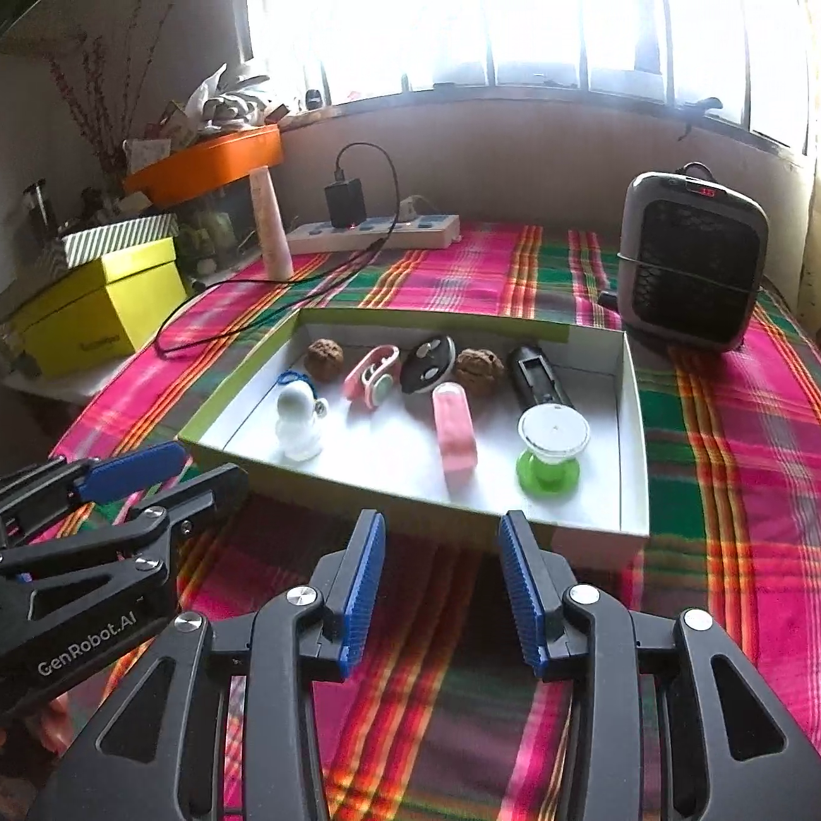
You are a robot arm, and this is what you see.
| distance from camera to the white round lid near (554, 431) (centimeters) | 17.3 |
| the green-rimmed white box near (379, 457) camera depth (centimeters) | 21.5 |
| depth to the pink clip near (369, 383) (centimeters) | 23.4 |
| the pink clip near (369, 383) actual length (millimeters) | 44 |
